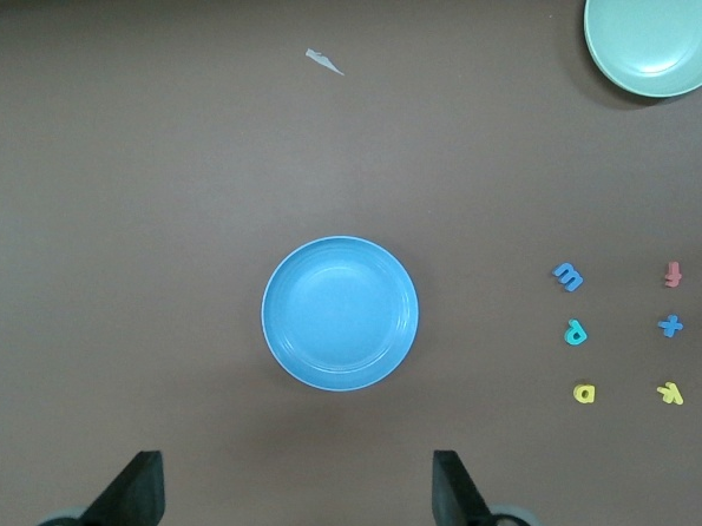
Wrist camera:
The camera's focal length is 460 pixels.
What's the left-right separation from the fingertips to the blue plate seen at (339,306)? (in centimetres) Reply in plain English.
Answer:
The sideways correction needed to align the end effector with the blue plate seen at (339,306) is 2.4 centimetres right.
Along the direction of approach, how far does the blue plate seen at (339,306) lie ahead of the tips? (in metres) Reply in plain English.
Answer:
Measured along the approach axis, the fingertips are short of the blue plate seen at (339,306) by 0.430 metres.
